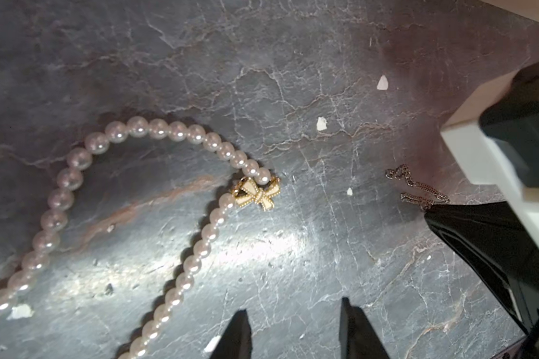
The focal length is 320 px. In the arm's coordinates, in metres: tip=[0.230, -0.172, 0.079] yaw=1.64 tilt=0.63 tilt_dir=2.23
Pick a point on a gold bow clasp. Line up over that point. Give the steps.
Gold bow clasp: at (256, 195)
Spot straight below the gripper: (223, 237)
Gap right in the picture ~ 0.015 m
Gap up in the picture ~ 0.019 m
Picture right, in the arm's axes = (cos(yaw), sin(yaw)) = (cos(1.64), sin(1.64)) = (-0.069, 0.998)
Picture up, in the arm's axes = (-sin(yaw), cos(yaw)) = (-0.998, -0.069)
Move = gap right * picture right + gap up * picture up = 0.015 * (-0.069, 0.998) + 0.019 * (-0.998, -0.069) = (-0.020, 0.014) m
Target = tip + move = (0.230, -0.172) + (-0.020, 0.014) = (0.210, -0.158) m
Length of the move = sqrt((-0.020)**2 + 0.014**2) = 0.024 m
Lined up before the move (within 0.02 m)? 0.024 >= 0.02, so no
